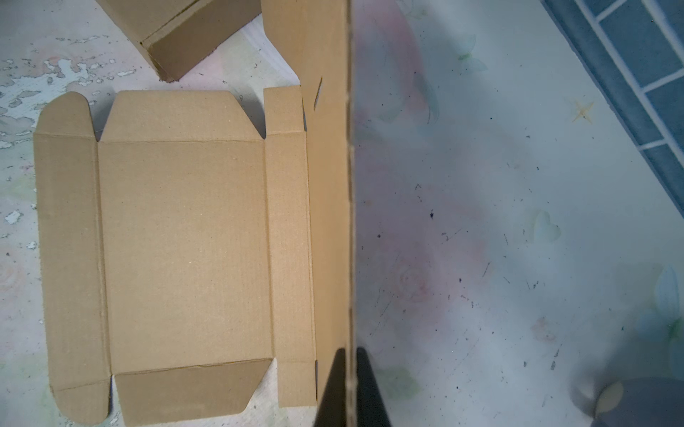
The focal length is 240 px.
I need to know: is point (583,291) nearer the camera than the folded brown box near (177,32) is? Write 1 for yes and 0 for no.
0

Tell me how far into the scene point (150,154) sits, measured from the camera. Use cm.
approx. 21.2 cm

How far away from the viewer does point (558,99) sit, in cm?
approx. 27.6 cm

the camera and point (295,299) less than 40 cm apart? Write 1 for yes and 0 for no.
1

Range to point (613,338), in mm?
approx. 267 mm

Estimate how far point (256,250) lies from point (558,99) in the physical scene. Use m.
approx. 0.365 m

